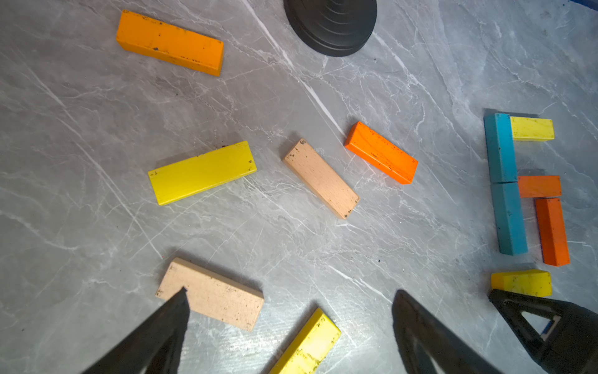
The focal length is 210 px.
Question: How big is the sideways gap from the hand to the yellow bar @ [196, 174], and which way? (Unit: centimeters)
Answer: Left 8.7 cm.

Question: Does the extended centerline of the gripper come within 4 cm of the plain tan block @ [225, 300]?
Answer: No.

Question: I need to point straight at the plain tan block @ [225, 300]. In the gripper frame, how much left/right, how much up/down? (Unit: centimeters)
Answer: Left 6.0 cm, then down 8.3 cm.

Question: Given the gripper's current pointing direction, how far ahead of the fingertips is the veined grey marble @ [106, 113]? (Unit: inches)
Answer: 5.2 in.

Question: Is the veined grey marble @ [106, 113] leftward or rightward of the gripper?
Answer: Left.

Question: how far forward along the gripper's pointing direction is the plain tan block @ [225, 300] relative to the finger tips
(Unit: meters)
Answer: 0.060 m.

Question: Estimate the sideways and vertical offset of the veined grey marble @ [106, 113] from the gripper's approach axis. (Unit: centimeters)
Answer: Left 16.7 cm, then up 5.5 cm.

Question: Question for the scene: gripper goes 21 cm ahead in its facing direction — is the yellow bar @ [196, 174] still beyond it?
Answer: No.

